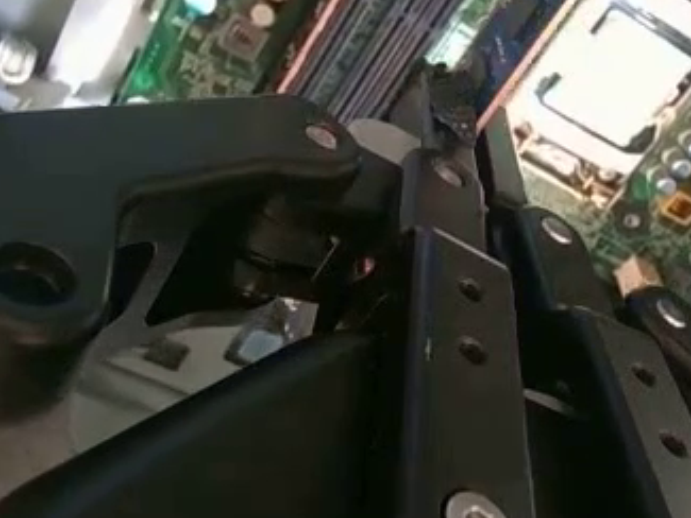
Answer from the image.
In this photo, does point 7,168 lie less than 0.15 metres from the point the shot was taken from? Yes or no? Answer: yes
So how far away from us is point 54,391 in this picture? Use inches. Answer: 2.9 inches
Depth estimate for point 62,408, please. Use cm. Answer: 7.6 centimetres
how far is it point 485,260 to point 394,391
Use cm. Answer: 2.9 centimetres
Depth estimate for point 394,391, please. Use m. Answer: 0.078 metres
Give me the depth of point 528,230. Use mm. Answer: 126 millimetres
